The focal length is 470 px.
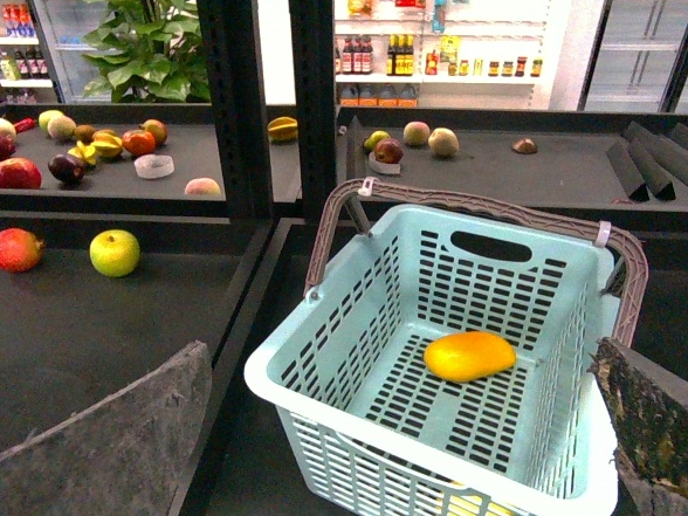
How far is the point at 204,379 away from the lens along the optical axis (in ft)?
0.33

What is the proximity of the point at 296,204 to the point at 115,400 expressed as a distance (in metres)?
0.90

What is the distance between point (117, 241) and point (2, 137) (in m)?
0.85

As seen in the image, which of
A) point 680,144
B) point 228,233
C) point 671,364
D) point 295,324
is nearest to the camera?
point 295,324

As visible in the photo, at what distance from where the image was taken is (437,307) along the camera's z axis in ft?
2.27

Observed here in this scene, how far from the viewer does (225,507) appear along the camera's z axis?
0.48 m

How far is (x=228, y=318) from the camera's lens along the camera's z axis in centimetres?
65.4

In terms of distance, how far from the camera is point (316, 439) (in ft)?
1.33

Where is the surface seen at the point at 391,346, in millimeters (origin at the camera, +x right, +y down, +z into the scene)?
(68, 127, 669)

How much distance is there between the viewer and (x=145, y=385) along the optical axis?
0.08 meters

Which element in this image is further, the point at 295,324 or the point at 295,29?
the point at 295,29

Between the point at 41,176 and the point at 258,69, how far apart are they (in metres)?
0.75

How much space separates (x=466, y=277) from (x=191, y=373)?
596 millimetres

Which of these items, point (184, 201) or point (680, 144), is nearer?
point (184, 201)

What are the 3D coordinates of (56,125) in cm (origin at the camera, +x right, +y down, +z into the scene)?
(-91.4, -42.1, 148.6)

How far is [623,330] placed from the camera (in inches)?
14.14

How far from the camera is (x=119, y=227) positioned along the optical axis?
2.948 ft

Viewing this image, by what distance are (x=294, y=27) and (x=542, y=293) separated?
54.6cm

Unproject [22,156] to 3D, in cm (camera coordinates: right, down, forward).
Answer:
(-96.3, -30.5, 140.3)

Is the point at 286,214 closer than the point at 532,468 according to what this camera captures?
No

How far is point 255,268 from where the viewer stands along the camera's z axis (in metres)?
0.77

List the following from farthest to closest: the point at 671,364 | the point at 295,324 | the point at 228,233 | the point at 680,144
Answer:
the point at 680,144 → the point at 228,233 → the point at 671,364 → the point at 295,324

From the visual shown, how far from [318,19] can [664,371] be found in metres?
0.76
